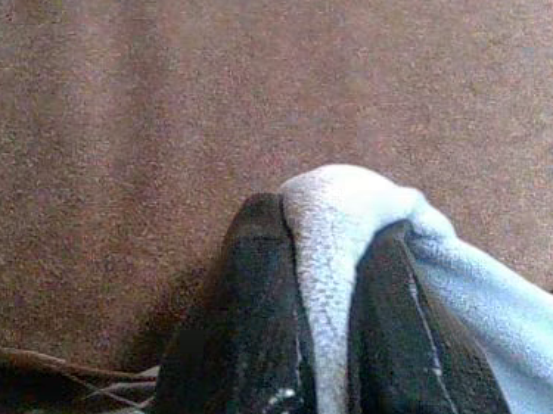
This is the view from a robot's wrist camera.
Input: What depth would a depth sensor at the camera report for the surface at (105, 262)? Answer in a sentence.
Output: The picture puts the surface at (105, 262) at a depth of 12.2 centimetres.
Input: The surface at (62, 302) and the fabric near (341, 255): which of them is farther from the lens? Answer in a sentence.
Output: Comparing how far the surface at (62, 302) and the fabric near (341, 255) are from the camera, the farther is the surface at (62, 302).
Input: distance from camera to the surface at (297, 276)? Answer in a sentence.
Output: The estimated depth of the surface at (297, 276) from the camera is 7.1 centimetres.
